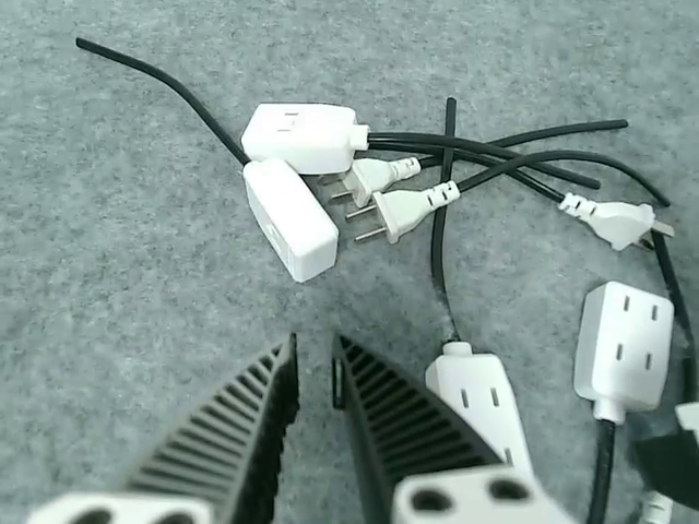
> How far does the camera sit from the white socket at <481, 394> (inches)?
7 inches.
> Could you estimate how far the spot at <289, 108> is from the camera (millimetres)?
227 millimetres.
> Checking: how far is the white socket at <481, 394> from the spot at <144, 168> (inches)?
7 inches.
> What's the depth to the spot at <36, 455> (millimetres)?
179 millimetres.
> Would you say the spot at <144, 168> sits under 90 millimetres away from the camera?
No.
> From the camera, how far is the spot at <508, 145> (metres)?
0.26 metres.
